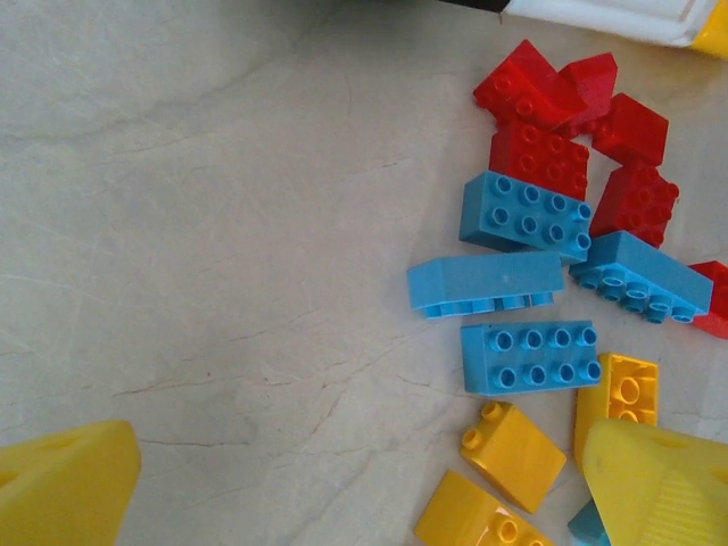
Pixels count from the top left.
the blue brick forward separation from the jaw tips along the gripper's axis = 101 mm
the blue brick left-right offset from the fingertips = 53 mm to the right
